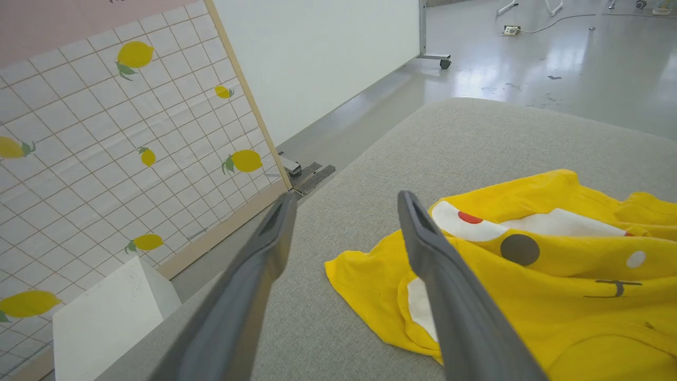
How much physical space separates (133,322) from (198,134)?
1.473 ft

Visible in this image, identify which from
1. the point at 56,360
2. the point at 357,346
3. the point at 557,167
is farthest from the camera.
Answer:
the point at 56,360

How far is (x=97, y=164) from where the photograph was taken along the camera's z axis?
1.783 feet

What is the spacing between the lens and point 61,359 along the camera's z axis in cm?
49.5

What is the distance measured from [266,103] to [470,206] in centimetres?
84.9

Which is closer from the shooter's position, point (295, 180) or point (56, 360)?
point (56, 360)

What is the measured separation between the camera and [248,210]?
868mm

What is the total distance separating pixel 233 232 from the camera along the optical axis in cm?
85.6

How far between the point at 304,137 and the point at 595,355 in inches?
46.56

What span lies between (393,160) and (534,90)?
1.121 meters

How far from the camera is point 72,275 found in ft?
1.900

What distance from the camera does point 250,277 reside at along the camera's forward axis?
71mm

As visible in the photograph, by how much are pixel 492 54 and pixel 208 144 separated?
1.593m

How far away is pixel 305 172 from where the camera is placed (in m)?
1.042

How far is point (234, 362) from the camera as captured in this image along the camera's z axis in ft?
0.180

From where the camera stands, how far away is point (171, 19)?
1.782ft

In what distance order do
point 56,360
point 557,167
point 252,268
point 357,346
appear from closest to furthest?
point 252,268 < point 357,346 < point 557,167 < point 56,360

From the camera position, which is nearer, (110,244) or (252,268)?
(252,268)

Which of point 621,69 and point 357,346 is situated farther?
point 621,69

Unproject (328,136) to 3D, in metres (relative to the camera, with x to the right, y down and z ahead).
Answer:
(-0.034, -0.204, 1.215)

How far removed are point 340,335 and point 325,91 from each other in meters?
1.051

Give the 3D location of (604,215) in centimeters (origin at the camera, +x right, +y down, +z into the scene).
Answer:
(28.3, 3.7, 25.8)

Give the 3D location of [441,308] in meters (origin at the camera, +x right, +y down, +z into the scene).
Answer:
(0.029, 0.035, 0.070)
